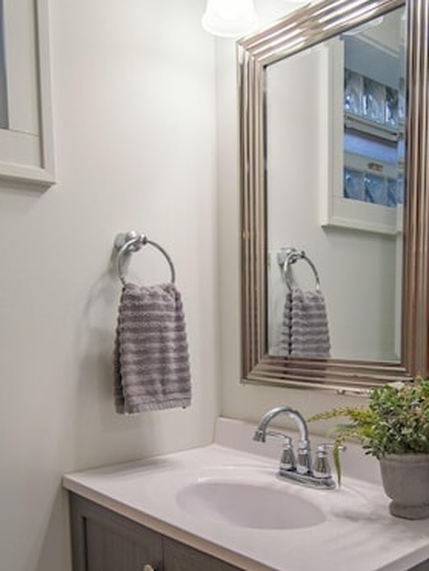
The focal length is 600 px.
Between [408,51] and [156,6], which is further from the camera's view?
[156,6]

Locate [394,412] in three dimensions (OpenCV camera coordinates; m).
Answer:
(0.33, 0.24, 1.06)

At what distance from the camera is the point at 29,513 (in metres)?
1.32

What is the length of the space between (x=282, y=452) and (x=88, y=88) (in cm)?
98

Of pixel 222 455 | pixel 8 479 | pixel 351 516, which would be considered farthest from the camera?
pixel 222 455

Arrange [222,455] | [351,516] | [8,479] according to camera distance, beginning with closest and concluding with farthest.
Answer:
[351,516] < [8,479] < [222,455]

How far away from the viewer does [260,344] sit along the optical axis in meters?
1.60

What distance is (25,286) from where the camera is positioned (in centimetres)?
138

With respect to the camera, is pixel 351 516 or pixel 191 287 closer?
pixel 351 516

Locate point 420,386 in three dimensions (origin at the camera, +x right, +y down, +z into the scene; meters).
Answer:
(0.39, 0.19, 1.10)

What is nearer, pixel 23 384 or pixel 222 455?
pixel 23 384

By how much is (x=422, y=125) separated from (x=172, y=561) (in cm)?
98

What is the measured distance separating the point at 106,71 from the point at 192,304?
0.59m

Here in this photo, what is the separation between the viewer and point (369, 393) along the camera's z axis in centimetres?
126

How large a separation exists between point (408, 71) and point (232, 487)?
3.15ft

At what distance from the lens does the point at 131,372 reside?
4.66 feet

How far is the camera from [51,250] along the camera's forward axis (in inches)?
56.3

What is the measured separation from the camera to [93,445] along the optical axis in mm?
1447

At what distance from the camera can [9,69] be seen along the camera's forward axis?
4.63 ft

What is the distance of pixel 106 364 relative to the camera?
1.49 meters

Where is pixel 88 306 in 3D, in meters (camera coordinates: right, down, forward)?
(-0.30, 0.06, 1.47)

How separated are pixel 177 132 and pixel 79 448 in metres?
0.86

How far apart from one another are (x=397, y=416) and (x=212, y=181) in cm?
94
